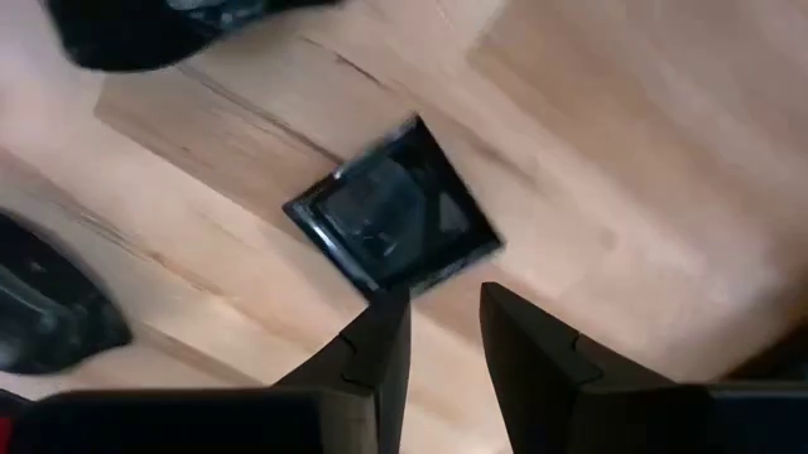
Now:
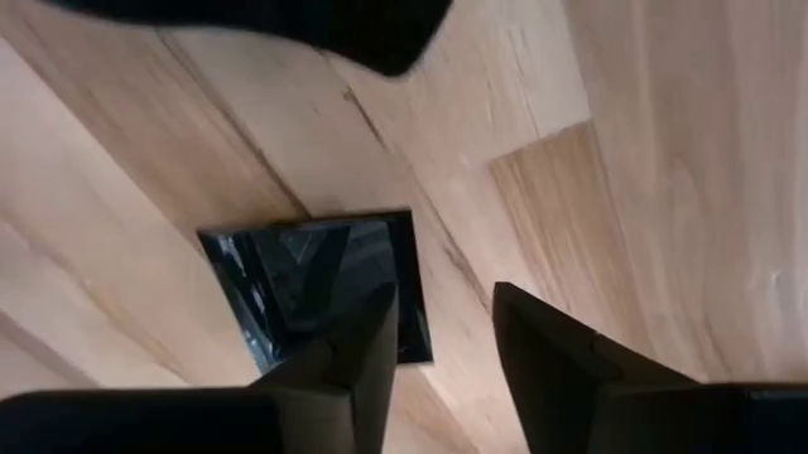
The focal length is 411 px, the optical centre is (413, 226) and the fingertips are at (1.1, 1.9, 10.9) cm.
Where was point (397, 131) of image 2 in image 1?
[390, 71]
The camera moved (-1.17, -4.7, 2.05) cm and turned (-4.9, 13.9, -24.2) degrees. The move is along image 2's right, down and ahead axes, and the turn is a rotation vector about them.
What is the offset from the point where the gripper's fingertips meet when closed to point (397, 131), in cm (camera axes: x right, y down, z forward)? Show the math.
In image 1: (390, 71)
Lens distortion: small
Corrected for the turn = (390, 71) rotated by (4.9, -13.9, 24.2) degrees = (366, 9)
Disparity in y = 9 - 131 = -122 px
Pixels from centre = 9 - 226 = -217 px
Depth = (focal length · move down - pixels from centre · move ahead) / disparity = (411 · (-4.7) - (-217) · 2.05) / (-122) = (-1931.7 - (-444.85)) / (-122) = -1486.85 / (-122) = 12.2 cm
Right of the camera = (x - centre x) · depth / focal length = (397 - 413) · 12.2 / 411 = -0.5 cm
Down from the camera = (y - centre y) · depth / focal length = (131 - 226) · 12.2 / 411 = -2.8 cm
Offset = (right, down, depth) - fingertips = (-0.5, -2.8, 12.2) - (1.1, 1.9, 10.9) = (-1.6, -4.7, 1.3) cm
Between the fingers? no
